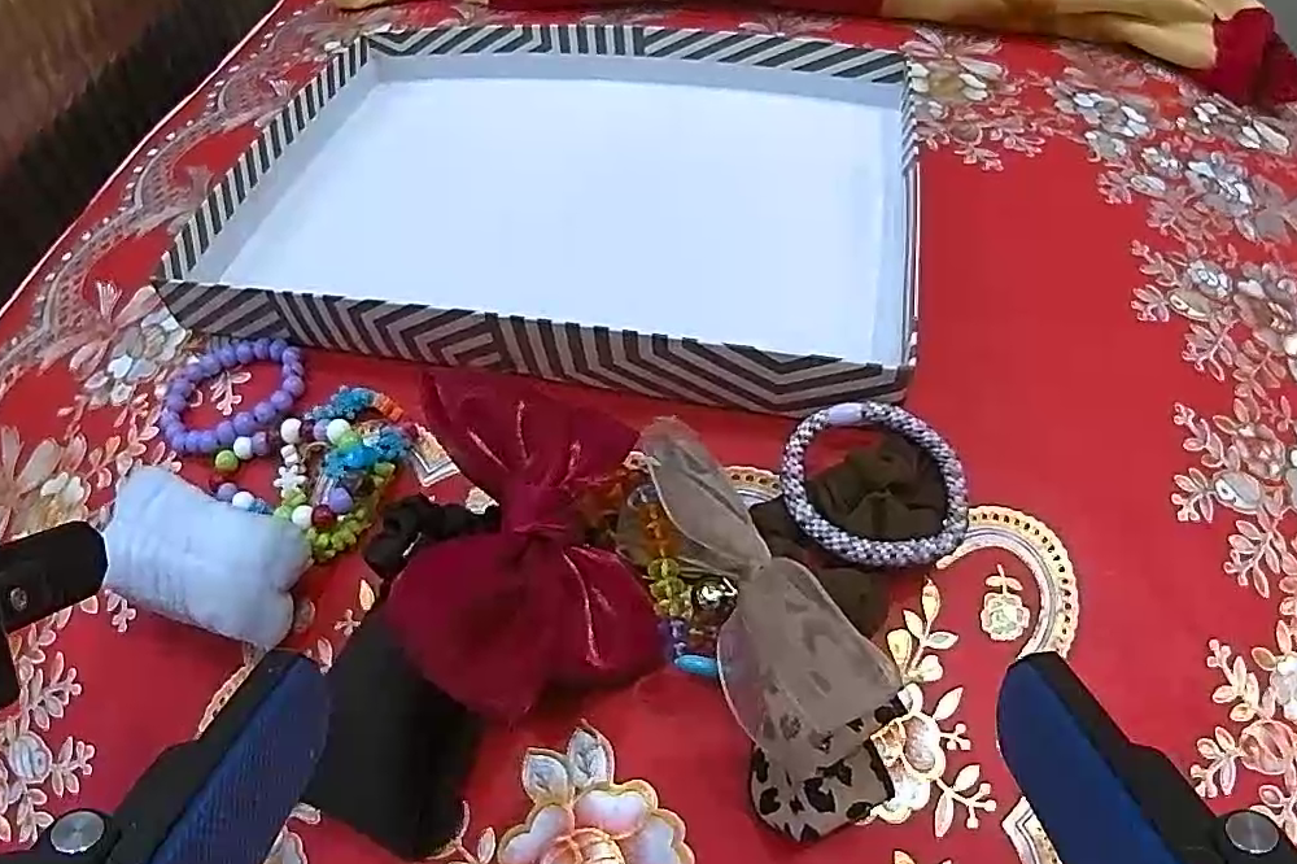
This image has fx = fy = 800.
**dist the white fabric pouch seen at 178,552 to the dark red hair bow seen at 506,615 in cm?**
12.2

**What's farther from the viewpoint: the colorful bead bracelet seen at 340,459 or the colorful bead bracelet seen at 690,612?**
colorful bead bracelet seen at 340,459

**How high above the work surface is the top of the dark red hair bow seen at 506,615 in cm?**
6.3

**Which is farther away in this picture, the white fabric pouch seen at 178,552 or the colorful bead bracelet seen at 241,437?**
colorful bead bracelet

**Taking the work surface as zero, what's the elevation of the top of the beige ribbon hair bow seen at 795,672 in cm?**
4.3

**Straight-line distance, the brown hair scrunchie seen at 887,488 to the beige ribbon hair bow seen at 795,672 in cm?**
7.0

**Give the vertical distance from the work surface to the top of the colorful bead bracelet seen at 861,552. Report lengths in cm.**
3.2

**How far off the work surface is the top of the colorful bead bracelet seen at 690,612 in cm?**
2.5

